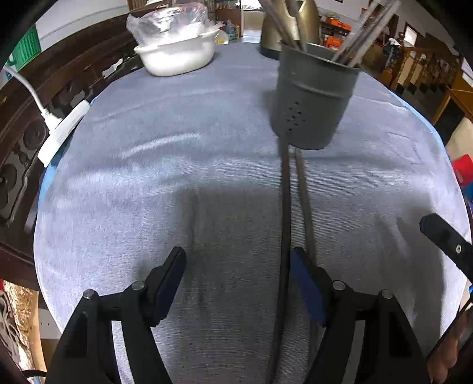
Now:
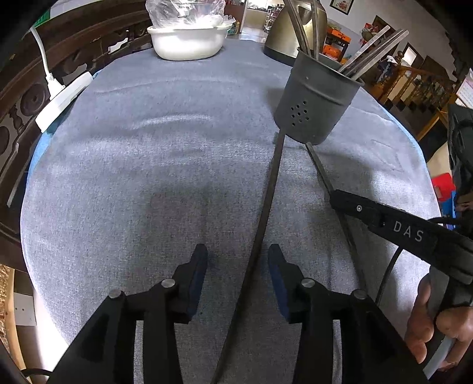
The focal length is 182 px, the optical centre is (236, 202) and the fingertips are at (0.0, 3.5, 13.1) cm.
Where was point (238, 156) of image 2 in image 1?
[228, 176]
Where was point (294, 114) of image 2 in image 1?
[288, 118]
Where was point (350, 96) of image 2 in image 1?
[349, 87]
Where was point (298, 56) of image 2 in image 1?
[282, 51]
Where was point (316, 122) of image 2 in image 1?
[314, 124]
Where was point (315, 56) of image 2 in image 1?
[302, 48]
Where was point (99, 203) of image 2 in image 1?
[97, 236]
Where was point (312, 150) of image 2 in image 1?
[315, 156]
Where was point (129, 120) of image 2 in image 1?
[121, 148]
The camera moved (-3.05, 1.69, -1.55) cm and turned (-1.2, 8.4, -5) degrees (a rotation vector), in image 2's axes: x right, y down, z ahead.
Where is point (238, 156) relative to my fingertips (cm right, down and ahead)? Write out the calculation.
In image 1: (228, 176)
Lens distortion: small
Without the rotation = (228, 176) rotated by (1.2, -8.4, 5) degrees = (203, 170)
Shift in x = 203 - 238 = -35 px
Pixels from centre = 203 - 236 = -33 px
Depth = (focal length · move right - pixels from centre · move ahead) / shift = (182 · (-3.05) - (-33) · (-1.55)) / (-35) = (-555.1 - 51.15) / (-35) = -606.25 / (-35) = 17.3 cm
Right of the camera ≈ 0.3 cm
Down from the camera ≈ -4.5 cm
From the fingertips = (right, down, depth) - fingertips = (0.3, -4.5, 17.3) - (0.0, 3.5, 13.1) = (0.3, -8.0, 4.2) cm
Is that point where the fingertips would close? no
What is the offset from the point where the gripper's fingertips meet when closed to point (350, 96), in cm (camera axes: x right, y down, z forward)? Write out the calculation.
In image 1: (349, 87)
Lens distortion: too large to triangulate
Depth by eye ≈ 13.6 cm
Right of the camera ≈ 11.8 cm
Down from the camera ≈ -11.0 cm
From the fingertips = (right, down, depth) - fingertips = (11.8, -11.0, 13.6) - (0.0, 3.5, 13.1) = (11.8, -14.5, 0.5) cm
Is that point where the fingertips would close? no
